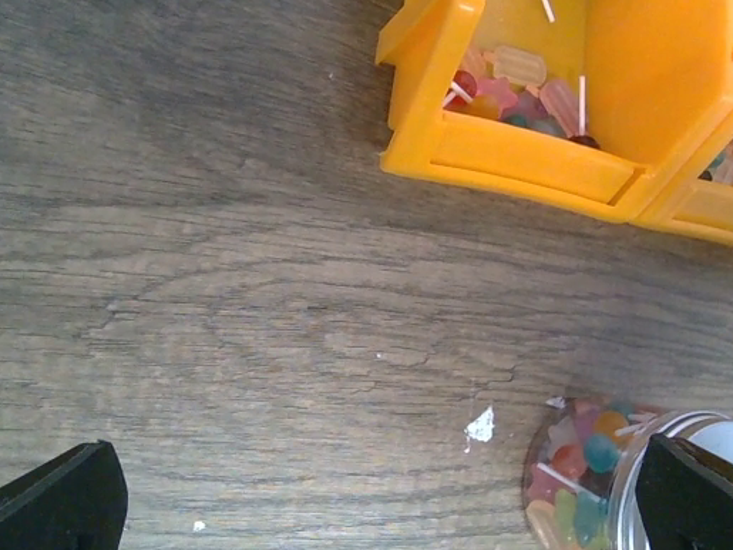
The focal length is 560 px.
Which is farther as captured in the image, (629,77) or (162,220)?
(629,77)

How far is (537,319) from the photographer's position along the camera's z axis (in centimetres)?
26.2

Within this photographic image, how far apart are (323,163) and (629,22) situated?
155 millimetres

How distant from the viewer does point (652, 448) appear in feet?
0.30

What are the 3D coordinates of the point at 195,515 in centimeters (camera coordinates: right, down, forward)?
(-6.2, 8.7, 20.3)

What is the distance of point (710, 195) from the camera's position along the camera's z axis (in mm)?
244

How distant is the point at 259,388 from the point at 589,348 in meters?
0.16

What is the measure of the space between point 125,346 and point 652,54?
0.24m

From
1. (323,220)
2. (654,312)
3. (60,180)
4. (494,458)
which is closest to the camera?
(60,180)

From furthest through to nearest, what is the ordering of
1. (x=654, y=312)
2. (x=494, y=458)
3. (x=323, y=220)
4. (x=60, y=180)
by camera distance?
(x=654, y=312)
(x=494, y=458)
(x=323, y=220)
(x=60, y=180)

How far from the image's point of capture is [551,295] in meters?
0.27

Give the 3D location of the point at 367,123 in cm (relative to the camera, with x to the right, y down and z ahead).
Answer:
(0.1, -6.4, 23.5)

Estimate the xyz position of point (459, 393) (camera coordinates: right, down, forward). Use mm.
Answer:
(41, 52, 245)

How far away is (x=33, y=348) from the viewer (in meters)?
0.19

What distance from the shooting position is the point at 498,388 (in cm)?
25.2

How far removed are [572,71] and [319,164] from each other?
13.8 cm

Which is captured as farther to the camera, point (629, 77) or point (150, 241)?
point (629, 77)

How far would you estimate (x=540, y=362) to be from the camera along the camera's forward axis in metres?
0.26

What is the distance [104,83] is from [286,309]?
0.344ft

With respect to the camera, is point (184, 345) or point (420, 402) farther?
point (420, 402)

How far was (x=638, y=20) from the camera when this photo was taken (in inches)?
9.57

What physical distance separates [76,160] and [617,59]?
0.759 ft

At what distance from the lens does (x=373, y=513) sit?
228mm
